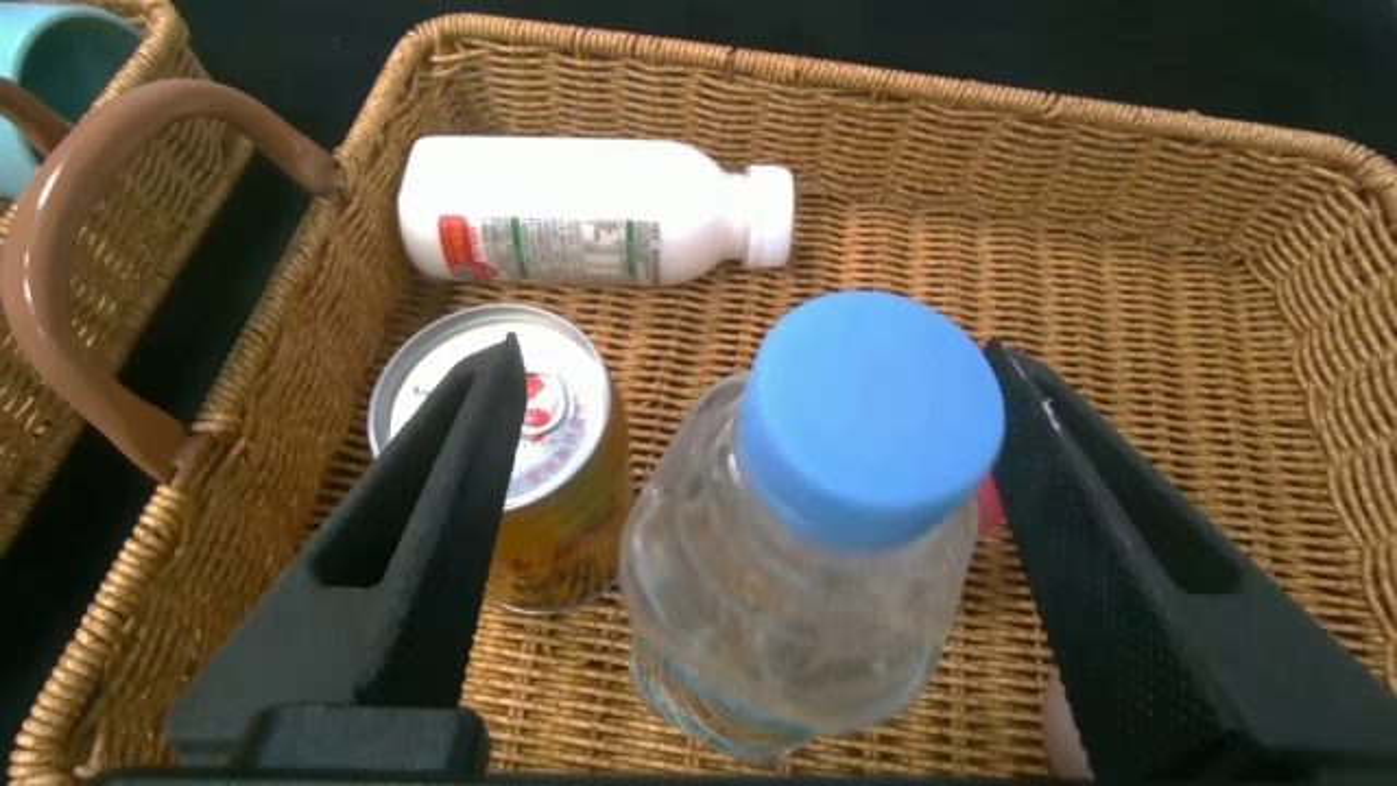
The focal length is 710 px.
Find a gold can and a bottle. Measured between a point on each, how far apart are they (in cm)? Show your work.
Gold can: pixel (555, 560), depth ≈ 19.2 cm
Bottle: pixel (527, 208), depth ≈ 26.9 cm
Offset across the image ≈ 11.9 cm
Depth offset = 26.9 - 19.2 = 7.7 cm
Straight-line distance = sqrt(offset across the image^2 + depth offset^2) = sqrt(11.9^2 + 7.7^2) = 14.2 cm
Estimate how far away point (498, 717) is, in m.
0.229
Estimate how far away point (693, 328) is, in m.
0.303
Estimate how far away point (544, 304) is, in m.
0.306
